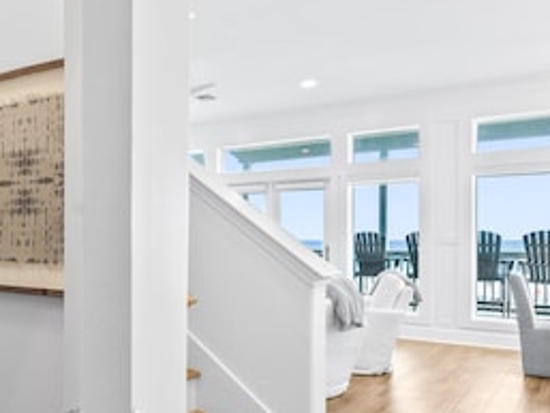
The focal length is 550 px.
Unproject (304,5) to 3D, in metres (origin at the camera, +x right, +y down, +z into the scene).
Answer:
(0.16, -1.51, 4.39)

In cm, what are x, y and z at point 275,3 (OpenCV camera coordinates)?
(-6, -151, 430)

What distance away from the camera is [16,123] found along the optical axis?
1796mm

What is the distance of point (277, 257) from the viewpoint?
8.10ft

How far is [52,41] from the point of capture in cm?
176

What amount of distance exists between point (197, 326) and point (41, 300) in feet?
3.29

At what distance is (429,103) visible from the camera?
23.8 feet

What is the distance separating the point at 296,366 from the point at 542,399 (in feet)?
9.44

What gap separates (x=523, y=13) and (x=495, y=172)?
2445 millimetres

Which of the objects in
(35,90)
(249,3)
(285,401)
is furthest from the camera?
(249,3)

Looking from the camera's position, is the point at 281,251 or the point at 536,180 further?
the point at 536,180

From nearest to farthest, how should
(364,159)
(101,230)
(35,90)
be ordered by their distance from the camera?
(101,230) < (35,90) < (364,159)

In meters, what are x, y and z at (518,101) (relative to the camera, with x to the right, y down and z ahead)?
(2.55, -1.13, 6.92)

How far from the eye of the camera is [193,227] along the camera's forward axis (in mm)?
2683

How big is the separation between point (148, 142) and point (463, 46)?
16.7 ft

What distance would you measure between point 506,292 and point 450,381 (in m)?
2.36

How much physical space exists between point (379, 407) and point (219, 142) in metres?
5.44

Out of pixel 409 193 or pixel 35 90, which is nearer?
pixel 35 90

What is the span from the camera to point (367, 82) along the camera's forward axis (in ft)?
22.1

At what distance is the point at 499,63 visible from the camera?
248 inches

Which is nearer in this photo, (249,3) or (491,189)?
(249,3)

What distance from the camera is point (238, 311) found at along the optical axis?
2.53 metres

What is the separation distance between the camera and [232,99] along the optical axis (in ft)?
23.6
